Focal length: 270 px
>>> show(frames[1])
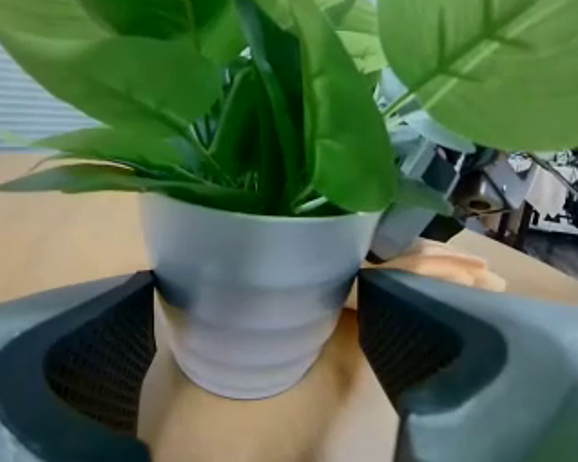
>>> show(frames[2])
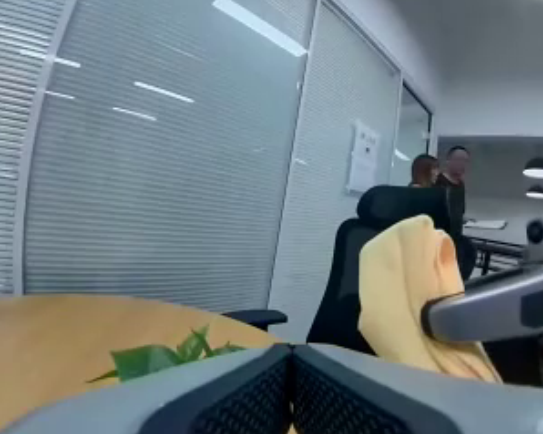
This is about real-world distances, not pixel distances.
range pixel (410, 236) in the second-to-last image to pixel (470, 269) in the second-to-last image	47 millimeters
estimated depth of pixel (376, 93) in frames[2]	1863 millimeters
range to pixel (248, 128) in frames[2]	1214 millimeters
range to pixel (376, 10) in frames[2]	1770 millimeters
